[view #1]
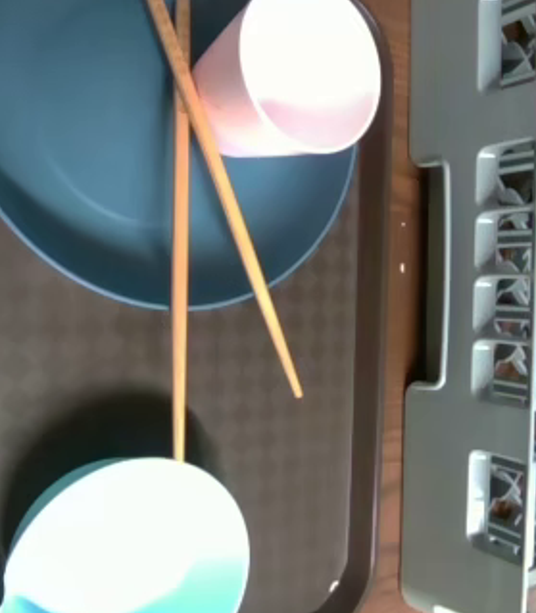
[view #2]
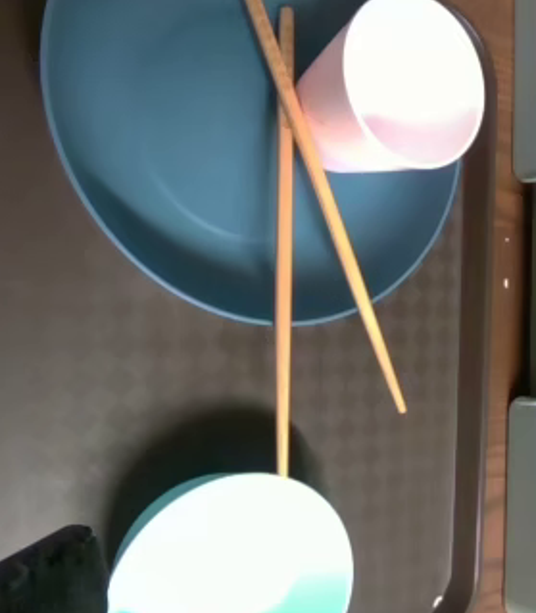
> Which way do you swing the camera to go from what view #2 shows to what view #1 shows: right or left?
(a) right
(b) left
a
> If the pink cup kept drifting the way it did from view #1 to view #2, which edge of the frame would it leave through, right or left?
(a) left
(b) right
b
